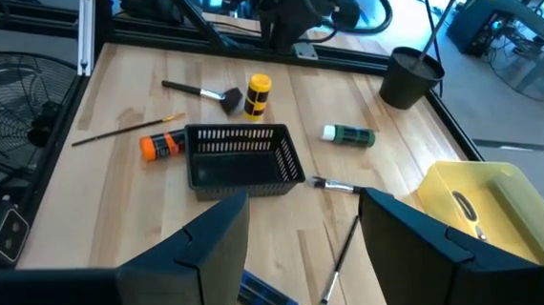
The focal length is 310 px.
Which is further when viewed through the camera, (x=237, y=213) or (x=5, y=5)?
(x=5, y=5)

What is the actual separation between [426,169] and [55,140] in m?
0.608

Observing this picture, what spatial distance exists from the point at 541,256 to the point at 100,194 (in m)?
0.670

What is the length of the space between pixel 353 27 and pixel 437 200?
0.296m

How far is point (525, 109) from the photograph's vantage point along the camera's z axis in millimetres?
2752

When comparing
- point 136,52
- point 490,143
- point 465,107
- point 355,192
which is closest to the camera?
point 355,192

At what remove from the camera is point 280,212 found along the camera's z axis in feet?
1.458

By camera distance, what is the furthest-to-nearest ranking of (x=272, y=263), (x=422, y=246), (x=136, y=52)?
1. (x=136, y=52)
2. (x=272, y=263)
3. (x=422, y=246)

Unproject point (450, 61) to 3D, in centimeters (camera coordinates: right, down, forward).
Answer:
(180.3, -91.8, 305.9)

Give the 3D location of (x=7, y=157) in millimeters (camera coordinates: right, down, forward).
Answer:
(-935, 19, 1121)

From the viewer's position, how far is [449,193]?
0.458 m

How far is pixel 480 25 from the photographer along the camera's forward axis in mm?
3052

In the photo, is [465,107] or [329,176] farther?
[465,107]

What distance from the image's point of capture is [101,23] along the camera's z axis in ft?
1.898

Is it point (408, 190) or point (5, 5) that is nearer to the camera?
point (408, 190)

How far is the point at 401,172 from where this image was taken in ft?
1.821

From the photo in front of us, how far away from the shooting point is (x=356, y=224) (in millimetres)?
456

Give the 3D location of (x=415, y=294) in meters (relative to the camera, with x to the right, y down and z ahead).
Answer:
(0.036, 0.035, 0.076)

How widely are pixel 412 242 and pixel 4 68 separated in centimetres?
123.1

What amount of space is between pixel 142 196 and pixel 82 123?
163mm

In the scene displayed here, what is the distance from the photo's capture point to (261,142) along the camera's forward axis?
496mm

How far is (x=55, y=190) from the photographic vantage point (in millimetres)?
393

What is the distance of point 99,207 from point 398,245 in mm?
398
